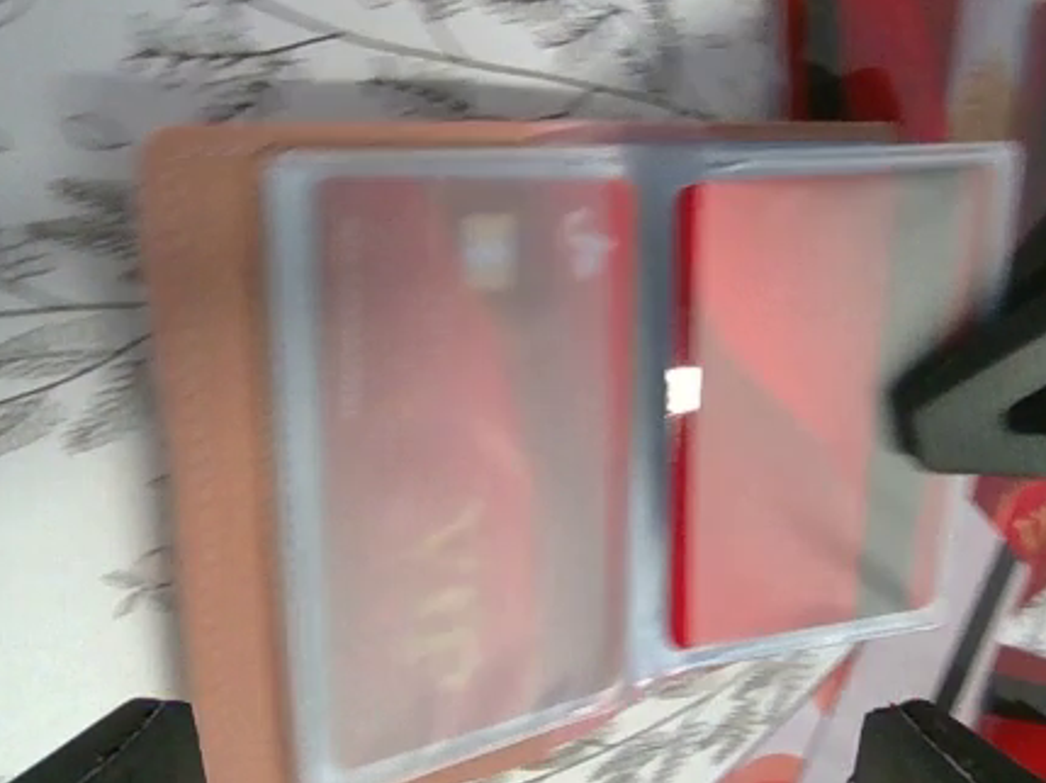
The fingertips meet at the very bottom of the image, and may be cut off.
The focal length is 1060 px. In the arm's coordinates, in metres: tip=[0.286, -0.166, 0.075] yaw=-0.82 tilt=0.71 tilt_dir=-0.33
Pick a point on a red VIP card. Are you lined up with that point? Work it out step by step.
Red VIP card: at (470, 263)
Where the gripper would land if lowered straight down: (266, 589)
Offset right in the image ~ 0.031 m
Offset up in the image ~ 0.044 m
Image right, in the arm's axes = (cos(yaw), sin(yaw)) = (cos(-0.82), sin(-0.82)) = (0.682, -0.731)
Image up, in the arm's axes = (-sin(yaw), cos(yaw)) = (0.731, 0.682)
Move = offset right * image right + offset up * image up = 0.031 * (0.682, -0.731) + 0.044 * (0.731, 0.682) = (0.053, 0.007) m
Goal = tip + move = (0.286, -0.166) + (0.053, 0.007) = (0.339, -0.159) m
Distance to move = sqrt(0.053**2 + 0.007**2) = 0.053 m
Lined up (within 0.02 m)? 0.053 >= 0.02, so no
